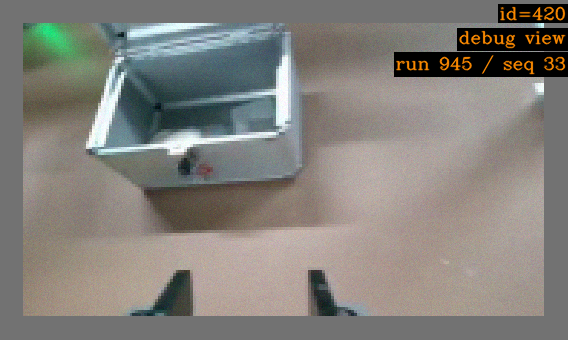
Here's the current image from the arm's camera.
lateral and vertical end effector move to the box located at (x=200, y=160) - 0.076 metres left, 0.032 metres up.
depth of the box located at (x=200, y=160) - 0.402 metres.
